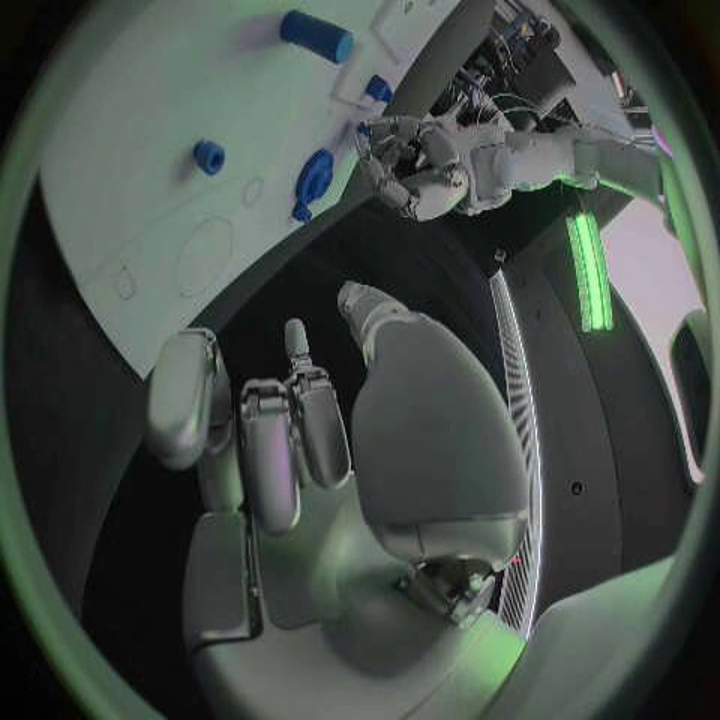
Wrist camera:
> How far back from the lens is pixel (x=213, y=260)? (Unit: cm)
14.7cm
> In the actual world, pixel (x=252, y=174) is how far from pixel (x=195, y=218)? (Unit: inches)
2.2in
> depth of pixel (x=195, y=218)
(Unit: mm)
101mm
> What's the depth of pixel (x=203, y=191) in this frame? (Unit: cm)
9.2cm
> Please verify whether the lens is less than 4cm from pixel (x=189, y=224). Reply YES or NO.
NO
